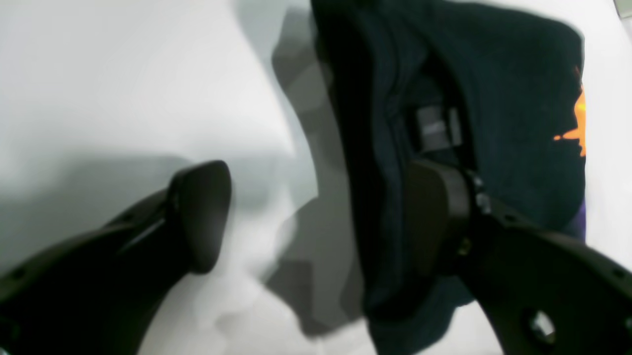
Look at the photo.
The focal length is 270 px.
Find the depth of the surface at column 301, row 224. Around 16 centimeters.
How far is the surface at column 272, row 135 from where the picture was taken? About 16 centimeters from the camera.
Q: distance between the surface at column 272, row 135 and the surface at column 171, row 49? approx 7 centimeters
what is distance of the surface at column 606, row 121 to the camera The camera is 31 centimeters from the surface at column 606, row 121.
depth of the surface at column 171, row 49 14 centimeters, roughly.
